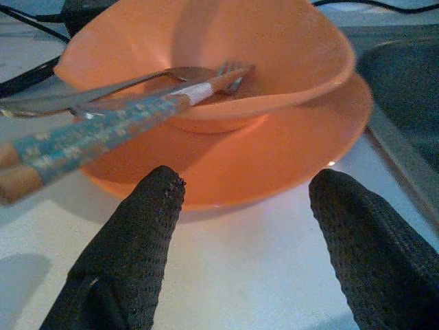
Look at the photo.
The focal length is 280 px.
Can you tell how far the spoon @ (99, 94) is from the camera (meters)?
0.14 meters
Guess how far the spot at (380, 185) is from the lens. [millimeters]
183 millimeters
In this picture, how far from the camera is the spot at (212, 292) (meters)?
0.14 meters
